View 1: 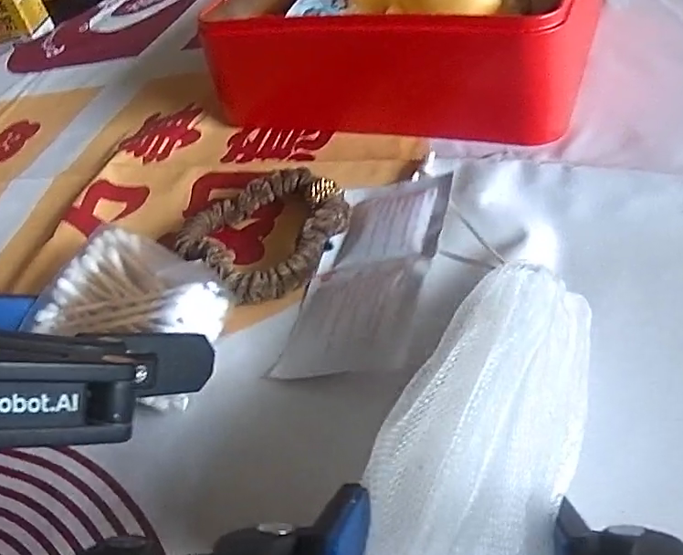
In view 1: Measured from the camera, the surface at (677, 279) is 22 centimetres away.
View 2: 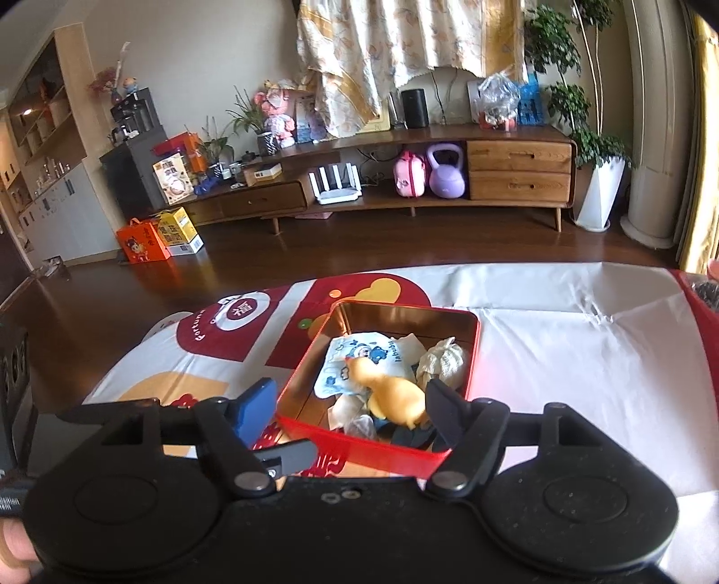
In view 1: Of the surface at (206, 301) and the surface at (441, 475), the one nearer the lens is the surface at (441, 475).
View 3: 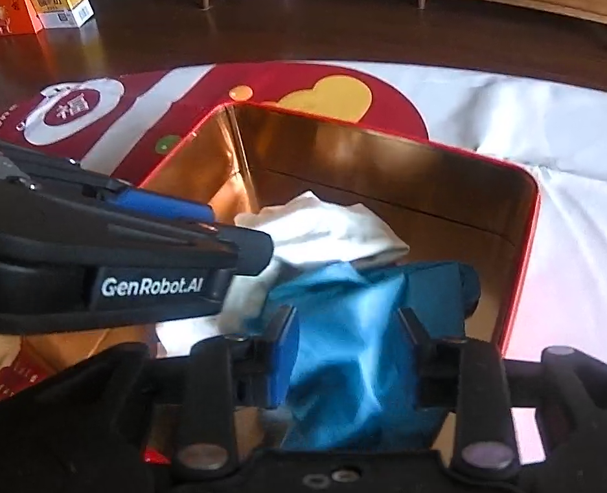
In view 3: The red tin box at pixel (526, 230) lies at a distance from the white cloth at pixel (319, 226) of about 10 centimetres.
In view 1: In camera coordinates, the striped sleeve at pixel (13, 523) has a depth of 21 centimetres.
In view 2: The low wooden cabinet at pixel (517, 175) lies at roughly 131 centimetres from the camera.
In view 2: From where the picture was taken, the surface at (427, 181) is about 156 centimetres away.
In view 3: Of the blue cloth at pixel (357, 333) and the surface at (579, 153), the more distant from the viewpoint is the surface at (579, 153).
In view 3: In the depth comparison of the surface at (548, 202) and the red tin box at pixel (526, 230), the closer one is the red tin box at pixel (526, 230).
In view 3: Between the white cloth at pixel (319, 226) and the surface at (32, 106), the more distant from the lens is the surface at (32, 106).
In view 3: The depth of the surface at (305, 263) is 22 centimetres.
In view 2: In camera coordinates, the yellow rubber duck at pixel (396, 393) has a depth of 31 centimetres.
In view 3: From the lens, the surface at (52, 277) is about 9 centimetres away.
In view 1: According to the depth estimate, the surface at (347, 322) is 23 centimetres from the camera.
